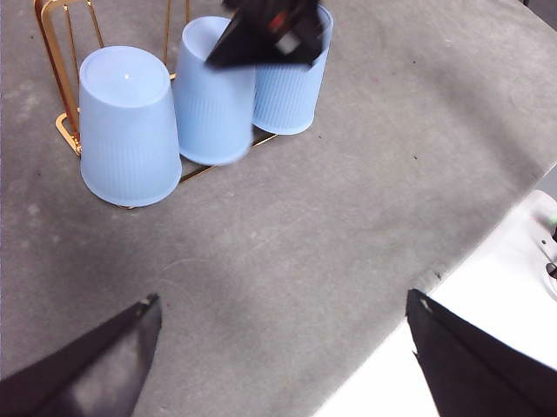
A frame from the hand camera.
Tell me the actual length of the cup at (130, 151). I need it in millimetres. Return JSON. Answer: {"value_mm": 126}
